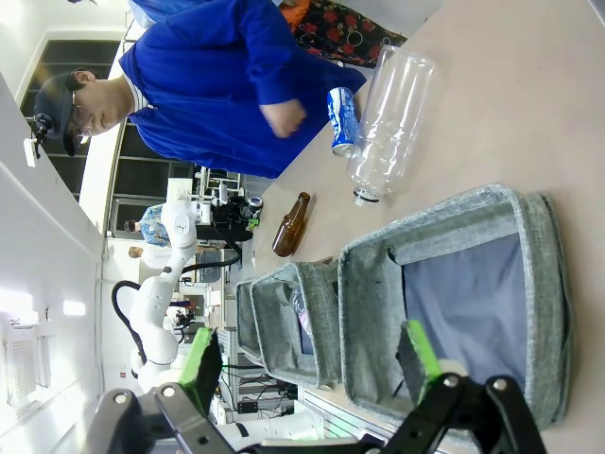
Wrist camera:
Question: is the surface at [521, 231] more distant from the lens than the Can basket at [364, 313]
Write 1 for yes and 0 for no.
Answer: 0

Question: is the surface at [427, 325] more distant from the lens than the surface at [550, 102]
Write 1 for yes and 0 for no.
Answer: 1

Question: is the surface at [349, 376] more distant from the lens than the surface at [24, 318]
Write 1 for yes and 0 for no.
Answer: 0

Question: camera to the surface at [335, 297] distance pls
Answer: 559 millimetres

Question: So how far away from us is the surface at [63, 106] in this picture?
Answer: 600 millimetres

